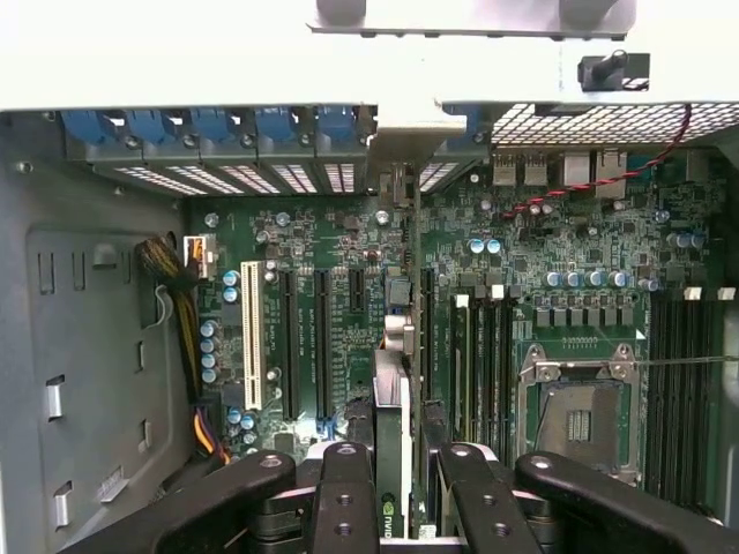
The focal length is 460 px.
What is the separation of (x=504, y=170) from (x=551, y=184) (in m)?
0.03

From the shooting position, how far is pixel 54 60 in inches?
4.54

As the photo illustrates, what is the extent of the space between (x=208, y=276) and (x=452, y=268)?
14.1 cm

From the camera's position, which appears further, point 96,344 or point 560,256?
point 560,256

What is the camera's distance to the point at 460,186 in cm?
27.0

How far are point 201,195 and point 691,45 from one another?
0.23 m

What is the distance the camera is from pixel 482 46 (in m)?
0.12

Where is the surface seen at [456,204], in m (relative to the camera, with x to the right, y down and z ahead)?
(0.053, -0.046, 0.271)

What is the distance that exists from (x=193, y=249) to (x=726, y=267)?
31.6cm

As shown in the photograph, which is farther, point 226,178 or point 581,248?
point 581,248

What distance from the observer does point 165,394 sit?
24.2 cm

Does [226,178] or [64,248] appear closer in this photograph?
[64,248]

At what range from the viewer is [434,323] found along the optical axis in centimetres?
27.4

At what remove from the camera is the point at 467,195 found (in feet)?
0.89

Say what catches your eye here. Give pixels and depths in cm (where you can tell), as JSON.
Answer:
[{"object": "gpu", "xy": [395, 399]}, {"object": "CPU socket", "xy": [577, 421], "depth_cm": 28.0}, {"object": "motherboard", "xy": [348, 248], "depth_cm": 27.1}]

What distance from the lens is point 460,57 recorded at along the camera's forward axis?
119 mm

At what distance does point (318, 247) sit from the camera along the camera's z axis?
0.27m

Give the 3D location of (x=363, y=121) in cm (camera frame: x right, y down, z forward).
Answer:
(-0.2, -5.6, 15.9)
